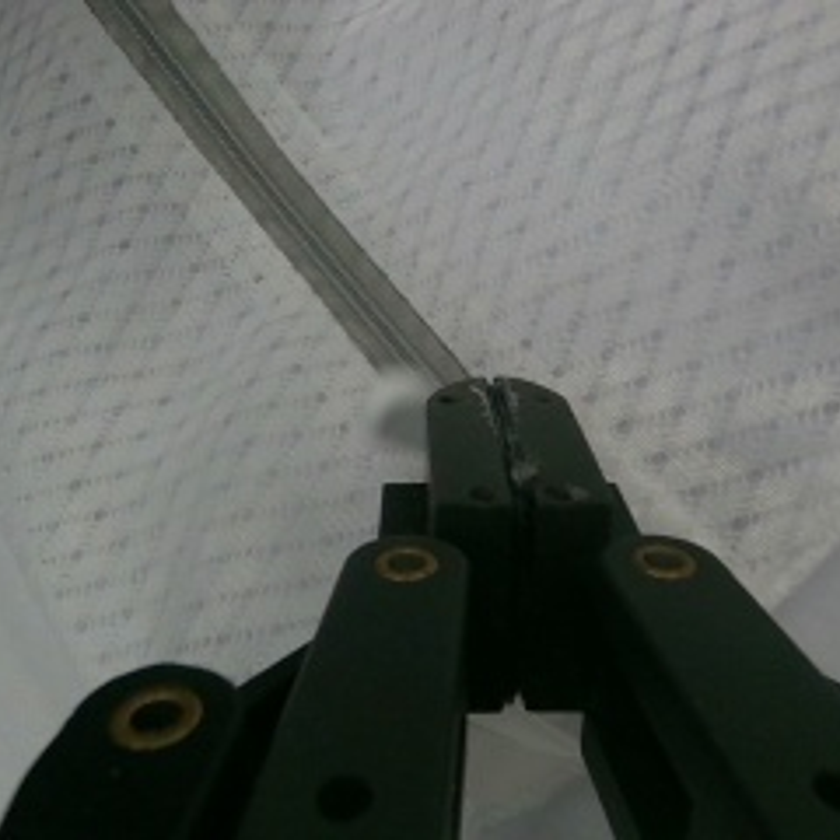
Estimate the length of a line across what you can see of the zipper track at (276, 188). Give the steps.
Physical size ~ 1.2 cm
Endpoints: (250, 209), (297, 172)
Size in pixels = sqrt((297 - 250)**2 + (209 - 172)**2) = 60 px
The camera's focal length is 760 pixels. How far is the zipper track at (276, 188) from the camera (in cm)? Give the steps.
Distance from the camera = focal length * physical size / size in pixels = 760 * 1.2 / 60 = 15.2 cm
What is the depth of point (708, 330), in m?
0.116
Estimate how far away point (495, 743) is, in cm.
9.7
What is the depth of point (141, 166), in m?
0.157
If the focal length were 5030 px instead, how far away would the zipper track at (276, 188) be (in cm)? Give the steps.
Distance from the camera = focal length * physical size / size in pixels = 5030 * 1.2 / 60 = 100.6 cm
